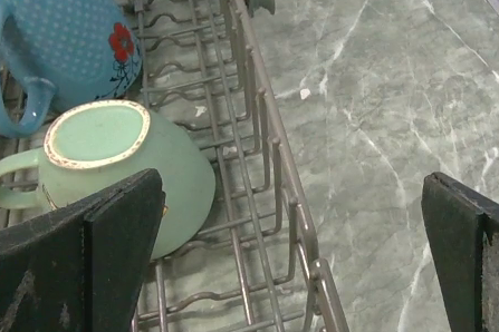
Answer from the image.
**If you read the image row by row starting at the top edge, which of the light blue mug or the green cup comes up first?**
the light blue mug

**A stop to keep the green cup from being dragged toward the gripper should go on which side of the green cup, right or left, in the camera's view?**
right

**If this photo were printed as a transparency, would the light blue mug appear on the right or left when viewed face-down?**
right

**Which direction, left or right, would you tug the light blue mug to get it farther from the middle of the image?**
left

